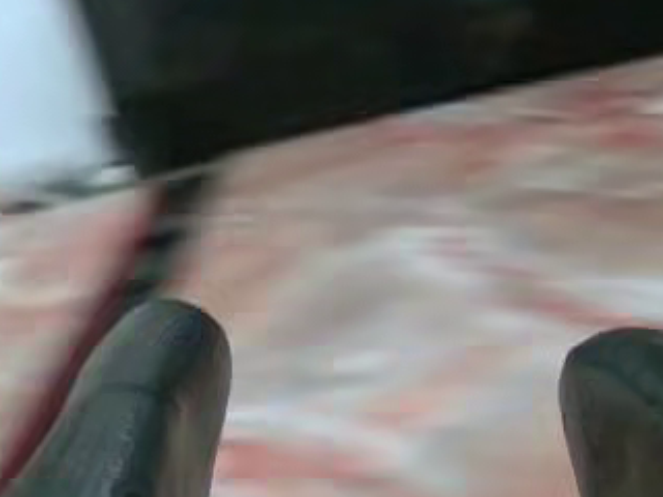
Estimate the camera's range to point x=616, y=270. 0.436 metres
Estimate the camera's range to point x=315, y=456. 0.342 metres
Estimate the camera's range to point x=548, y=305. 0.419 metres
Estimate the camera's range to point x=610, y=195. 0.536 metres
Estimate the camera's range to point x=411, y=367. 0.392 metres
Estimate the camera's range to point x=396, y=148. 0.817 metres
